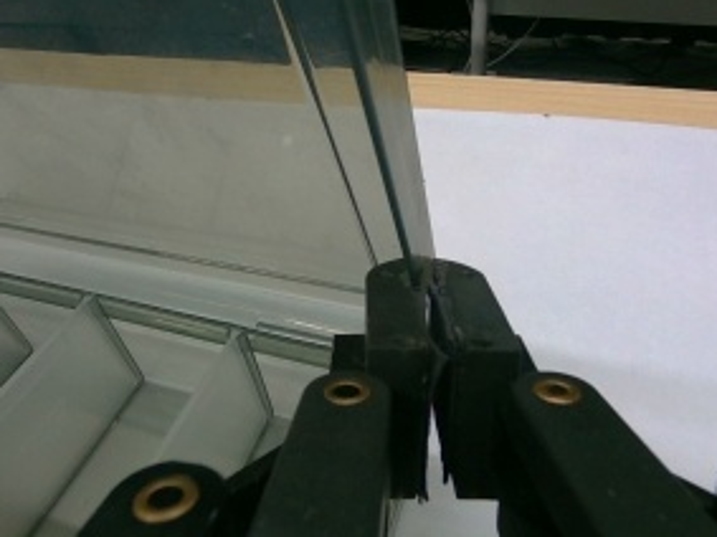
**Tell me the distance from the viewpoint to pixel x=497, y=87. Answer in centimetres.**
36.6 cm.

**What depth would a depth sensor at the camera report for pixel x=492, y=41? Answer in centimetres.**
177.2 cm.

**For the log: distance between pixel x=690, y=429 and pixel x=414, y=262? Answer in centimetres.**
10.9 cm.

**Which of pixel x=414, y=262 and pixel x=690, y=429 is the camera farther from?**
Pixel x=690, y=429.

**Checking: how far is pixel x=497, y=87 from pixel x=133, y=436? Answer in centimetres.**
30.8 cm.

